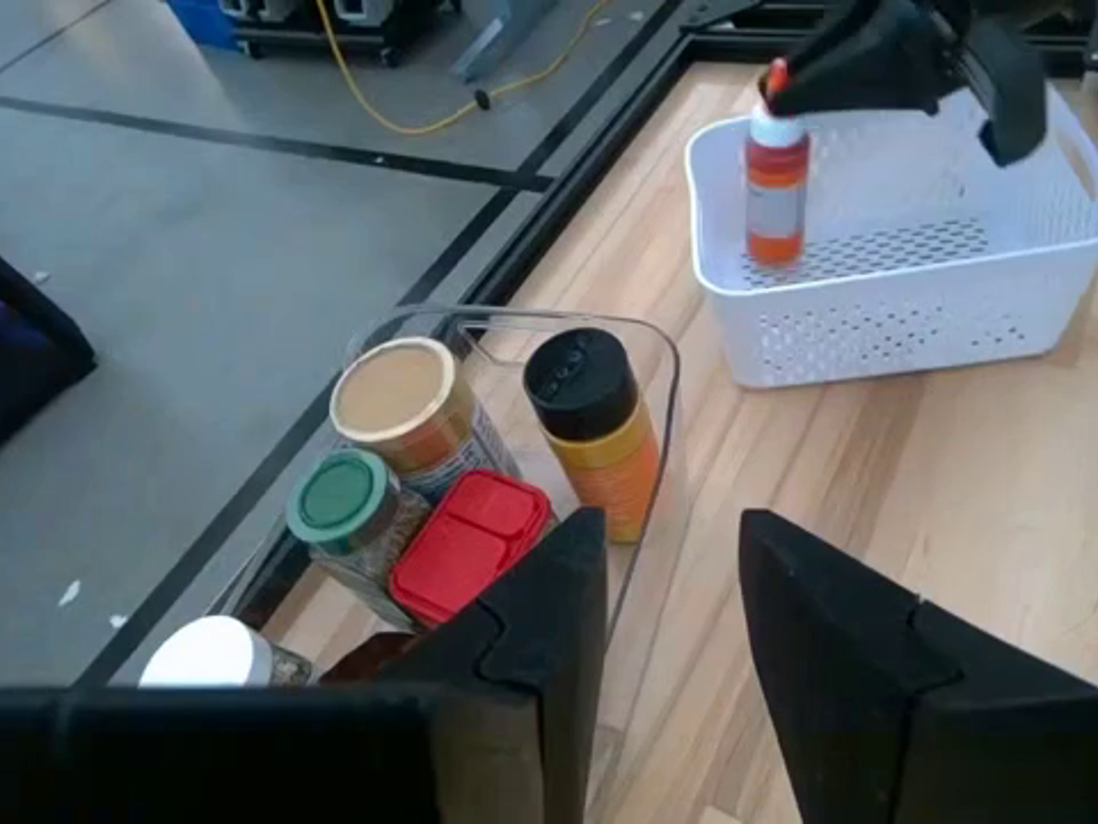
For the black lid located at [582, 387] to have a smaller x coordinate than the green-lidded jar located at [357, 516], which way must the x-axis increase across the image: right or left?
left
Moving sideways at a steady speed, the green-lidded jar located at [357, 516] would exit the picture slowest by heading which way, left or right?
right
